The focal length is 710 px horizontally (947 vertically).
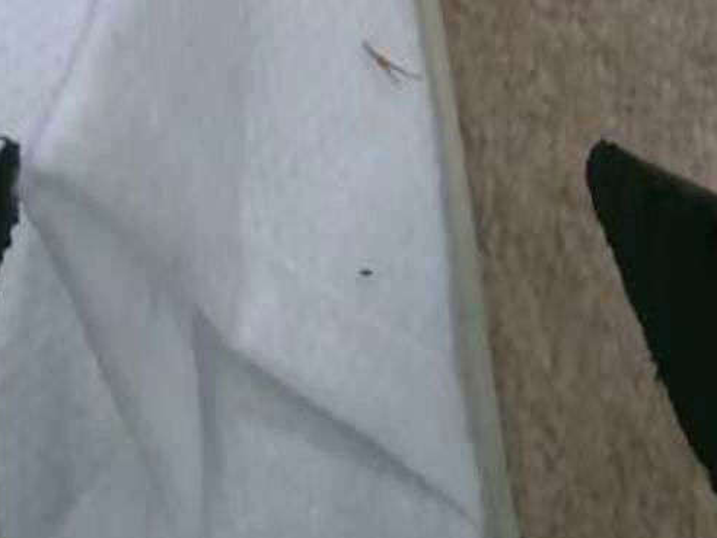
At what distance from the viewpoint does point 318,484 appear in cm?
11.6

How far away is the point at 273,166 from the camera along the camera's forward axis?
120mm

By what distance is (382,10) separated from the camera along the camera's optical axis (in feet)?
0.446

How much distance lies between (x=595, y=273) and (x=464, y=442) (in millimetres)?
52

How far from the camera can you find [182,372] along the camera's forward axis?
0.109m

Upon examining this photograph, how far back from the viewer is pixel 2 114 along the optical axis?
118mm

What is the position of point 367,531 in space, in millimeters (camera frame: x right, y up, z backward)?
(1, -31, -116)

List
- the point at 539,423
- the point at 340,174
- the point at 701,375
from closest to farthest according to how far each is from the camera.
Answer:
the point at 701,375
the point at 340,174
the point at 539,423

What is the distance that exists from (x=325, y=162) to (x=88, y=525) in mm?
60

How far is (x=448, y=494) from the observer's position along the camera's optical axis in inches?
4.81

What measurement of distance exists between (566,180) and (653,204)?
5.2 cm

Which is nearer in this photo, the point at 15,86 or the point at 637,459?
the point at 15,86

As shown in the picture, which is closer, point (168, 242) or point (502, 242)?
point (168, 242)

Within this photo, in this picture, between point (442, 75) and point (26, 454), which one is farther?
point (442, 75)

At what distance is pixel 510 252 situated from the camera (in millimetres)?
158

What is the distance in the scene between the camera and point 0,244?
0.105m

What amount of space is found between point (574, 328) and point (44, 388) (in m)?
0.106

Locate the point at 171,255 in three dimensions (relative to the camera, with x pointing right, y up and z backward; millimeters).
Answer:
(-29, 2, -105)

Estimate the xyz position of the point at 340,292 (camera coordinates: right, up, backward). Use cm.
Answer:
(-0.3, -0.3, -12.2)

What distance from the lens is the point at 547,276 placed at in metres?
0.158

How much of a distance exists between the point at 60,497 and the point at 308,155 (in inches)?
2.35

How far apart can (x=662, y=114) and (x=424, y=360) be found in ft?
0.278

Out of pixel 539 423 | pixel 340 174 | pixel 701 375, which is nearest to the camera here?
pixel 701 375
